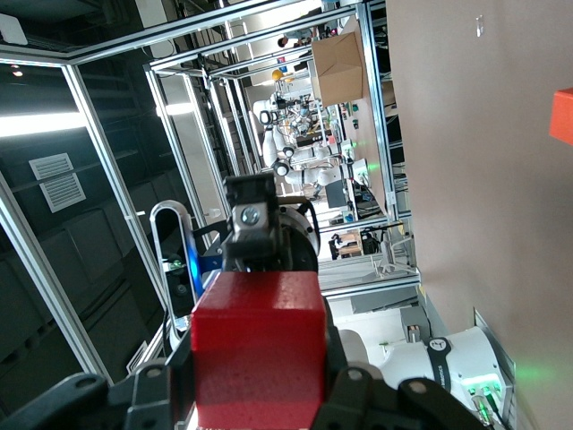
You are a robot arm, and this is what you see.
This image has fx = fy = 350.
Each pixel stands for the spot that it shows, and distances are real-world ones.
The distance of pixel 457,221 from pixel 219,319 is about 874 millimetres.
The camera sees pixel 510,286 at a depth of 651 millimetres.
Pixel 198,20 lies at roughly 1260 millimetres from the camera.
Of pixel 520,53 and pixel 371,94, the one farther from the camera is pixel 371,94.
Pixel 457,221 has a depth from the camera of 874 millimetres.
